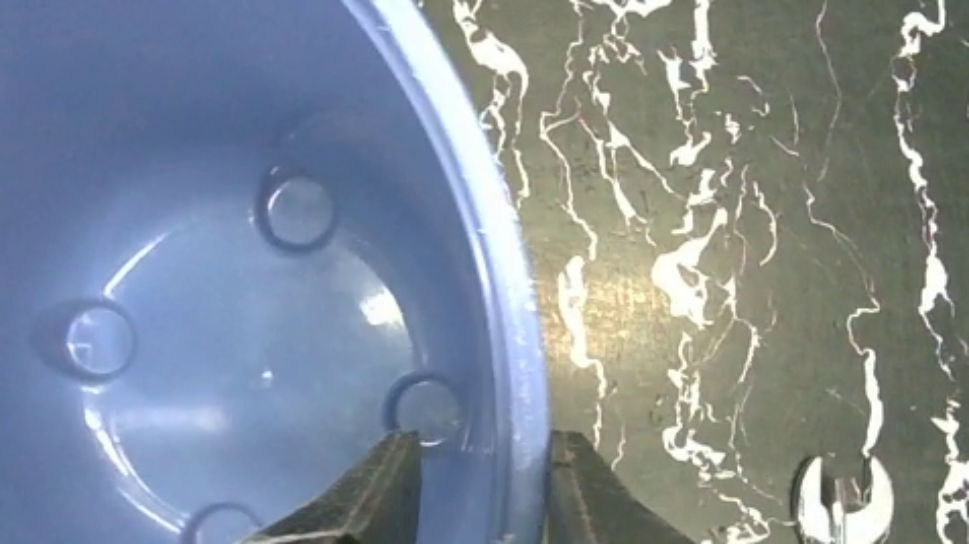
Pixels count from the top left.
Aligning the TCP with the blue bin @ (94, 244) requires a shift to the left.
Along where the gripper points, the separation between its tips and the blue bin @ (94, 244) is 7.2 centimetres.
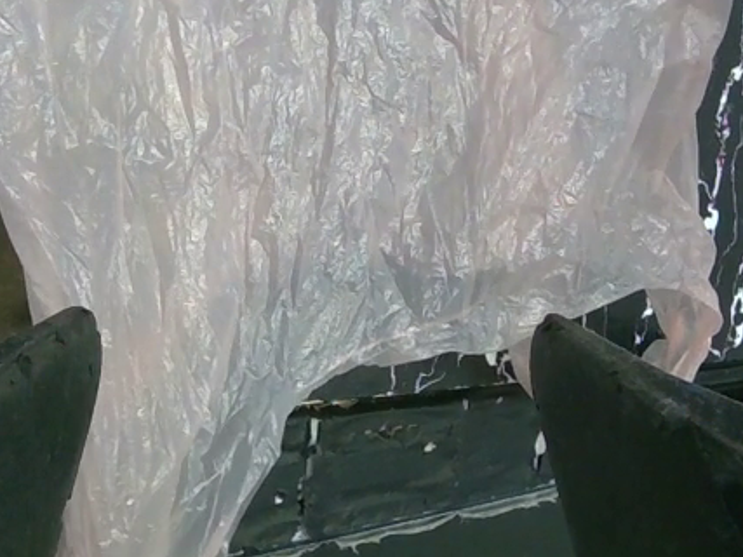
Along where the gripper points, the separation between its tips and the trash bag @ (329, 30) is 14.4 centimetres.
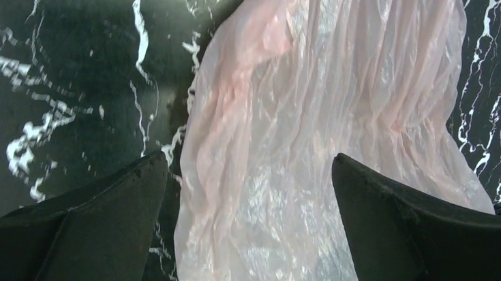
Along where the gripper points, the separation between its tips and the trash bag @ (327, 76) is 10.3 centimetres.
